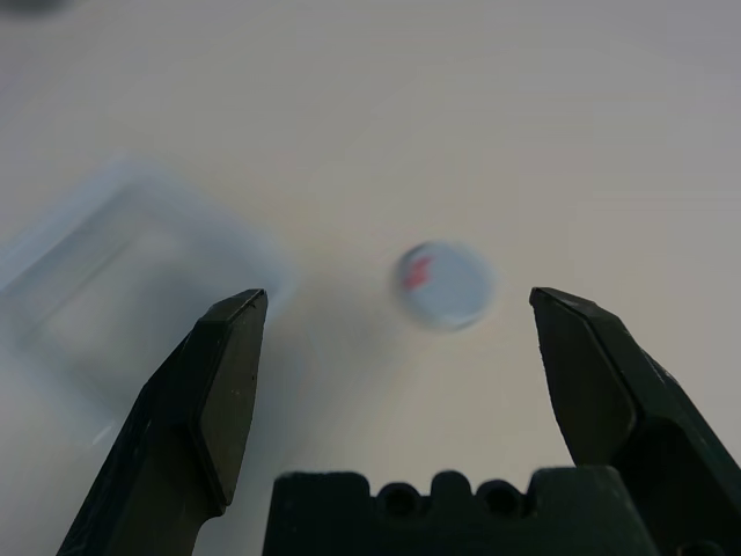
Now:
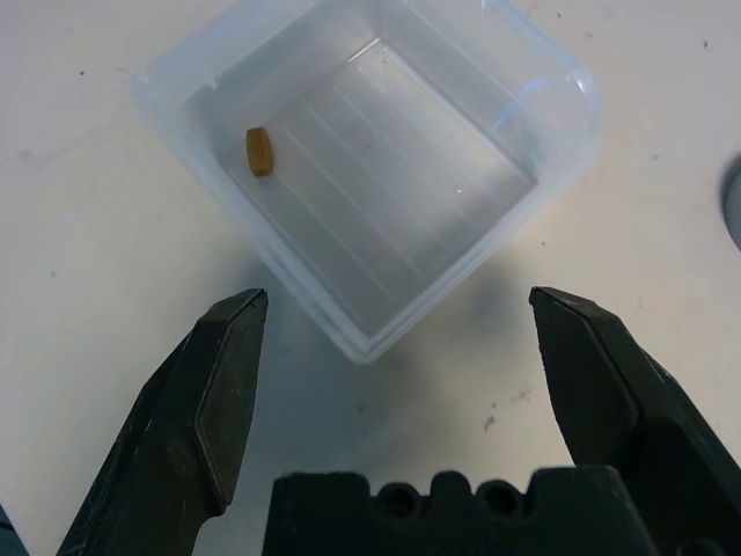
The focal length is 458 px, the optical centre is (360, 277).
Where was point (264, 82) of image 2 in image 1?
[46, 288]
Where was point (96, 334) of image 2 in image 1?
out of view
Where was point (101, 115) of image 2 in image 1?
out of view
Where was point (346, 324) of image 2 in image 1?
hidden
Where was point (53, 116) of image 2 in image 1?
out of view
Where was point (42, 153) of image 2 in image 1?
out of view
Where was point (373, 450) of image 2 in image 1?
out of view
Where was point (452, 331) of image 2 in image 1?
hidden
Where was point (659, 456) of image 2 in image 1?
on the gripper
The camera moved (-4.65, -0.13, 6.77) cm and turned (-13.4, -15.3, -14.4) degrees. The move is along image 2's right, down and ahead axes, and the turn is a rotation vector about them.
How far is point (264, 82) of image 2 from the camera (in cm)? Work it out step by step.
Match in image 1: (46, 288)
Lens distortion: small
Without the rotation = (46, 288) rotated by (13.4, 15.3, 14.4) degrees = (211, 128)
Disparity in x = 211 - 264 = -53 px
Pixels from centre = 211 - 360 = -149 px
Depth = (focal length * move right - pixels from centre * move ahead) / disparity = (458 * (-4.65) - (-149) * 6.77) / (-53) = (-2129.7 - (-1008.73)) / (-53) = -1120.97 / (-53) = 21.2 cm
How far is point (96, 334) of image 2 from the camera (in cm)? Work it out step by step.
Match in image 1: out of view, so can't triangulate
Depth ≈ 17.6 cm
